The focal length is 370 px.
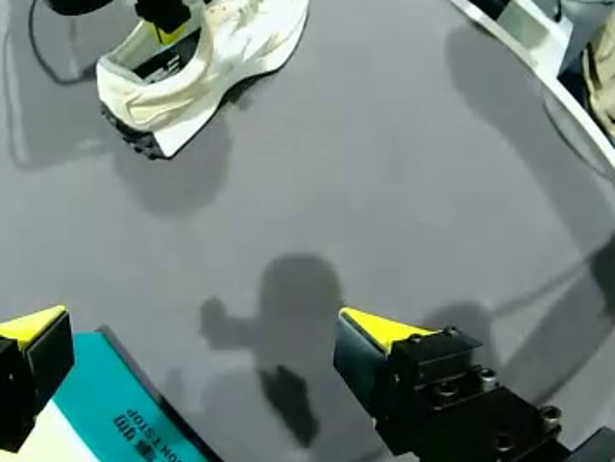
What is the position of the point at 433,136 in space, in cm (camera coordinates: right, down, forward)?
(14.4, -9.9, 38.4)

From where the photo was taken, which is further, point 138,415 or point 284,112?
point 284,112

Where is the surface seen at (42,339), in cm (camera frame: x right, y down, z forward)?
(-6.5, 3.1, 7.3)

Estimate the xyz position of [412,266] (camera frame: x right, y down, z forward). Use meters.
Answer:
(0.104, 0.036, 0.351)

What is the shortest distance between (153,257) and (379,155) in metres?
0.25

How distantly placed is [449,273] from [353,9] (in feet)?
1.11

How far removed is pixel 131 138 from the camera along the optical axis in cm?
33.6

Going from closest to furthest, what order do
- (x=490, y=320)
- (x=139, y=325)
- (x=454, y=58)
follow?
(x=139, y=325)
(x=490, y=320)
(x=454, y=58)

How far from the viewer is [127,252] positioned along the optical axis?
325 mm

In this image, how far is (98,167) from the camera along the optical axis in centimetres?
33.9

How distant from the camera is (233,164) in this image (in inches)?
13.97

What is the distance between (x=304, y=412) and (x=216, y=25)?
361 millimetres

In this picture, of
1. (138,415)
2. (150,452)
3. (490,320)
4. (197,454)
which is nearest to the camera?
(150,452)

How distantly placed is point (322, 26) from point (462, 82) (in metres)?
0.19

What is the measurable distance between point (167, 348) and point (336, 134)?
0.879 ft

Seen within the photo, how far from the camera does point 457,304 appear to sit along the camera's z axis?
34.8 centimetres

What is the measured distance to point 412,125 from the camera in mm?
384

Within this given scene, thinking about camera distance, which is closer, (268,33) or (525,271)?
(268,33)

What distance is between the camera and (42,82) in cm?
35.4

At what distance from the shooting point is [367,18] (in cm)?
41.5

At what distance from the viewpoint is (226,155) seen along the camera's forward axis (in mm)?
356

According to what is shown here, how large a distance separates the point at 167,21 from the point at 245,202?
181mm

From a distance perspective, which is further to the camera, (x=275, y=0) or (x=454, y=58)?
(x=454, y=58)
